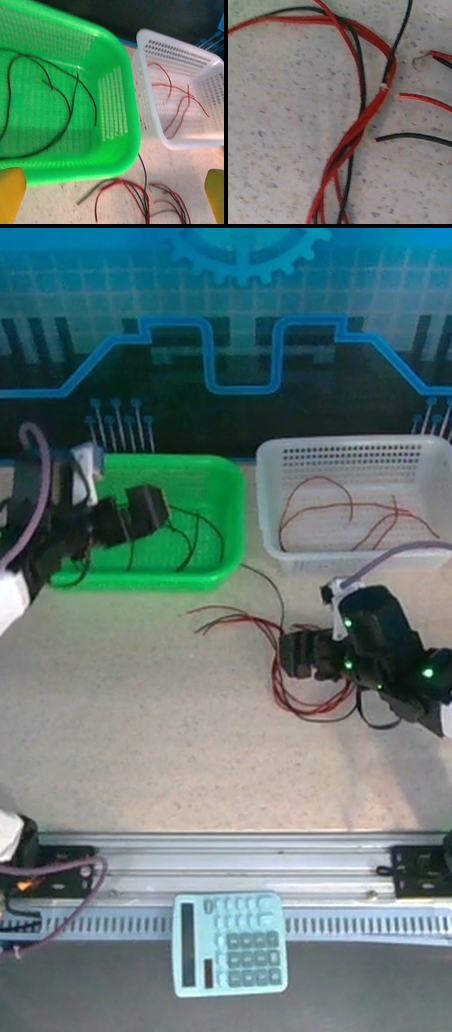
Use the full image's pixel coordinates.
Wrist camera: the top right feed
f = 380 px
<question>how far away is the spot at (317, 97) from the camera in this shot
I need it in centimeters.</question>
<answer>26.4 cm.</answer>
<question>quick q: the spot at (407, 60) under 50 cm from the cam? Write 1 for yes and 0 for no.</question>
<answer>1</answer>
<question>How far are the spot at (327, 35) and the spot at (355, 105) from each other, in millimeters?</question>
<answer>58 mm.</answer>
